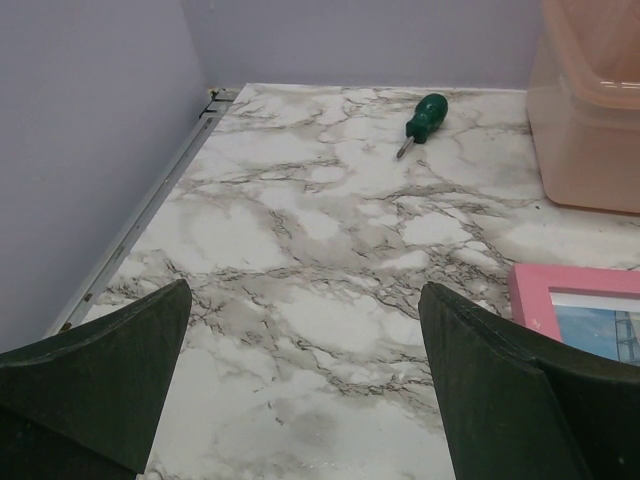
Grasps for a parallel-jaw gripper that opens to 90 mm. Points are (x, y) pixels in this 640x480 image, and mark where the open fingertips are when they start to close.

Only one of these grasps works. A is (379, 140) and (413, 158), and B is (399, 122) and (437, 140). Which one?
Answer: B

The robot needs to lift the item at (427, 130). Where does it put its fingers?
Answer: [[400, 125], [435, 140]]

